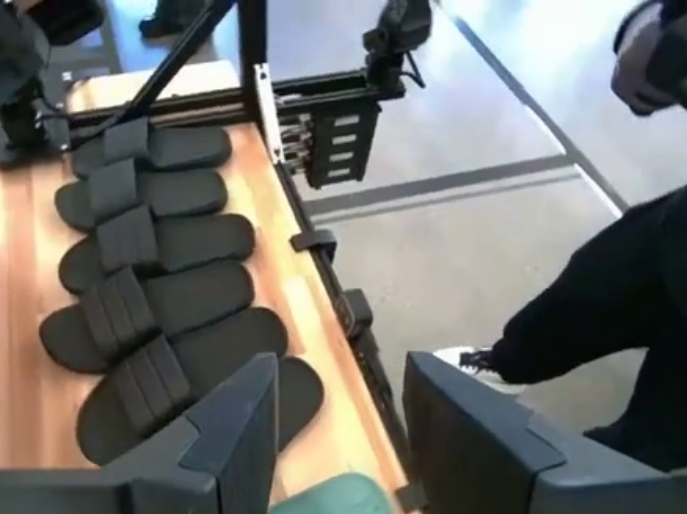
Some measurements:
How far away from the viewer does the wide strap at pixel (x=112, y=182) sit? (Unit: cm) -> It's roughly 70.1 centimeters from the lens.
check: width of the wide strap at pixel (x=112, y=182) < 5 centimeters? Return a boolean. -> False
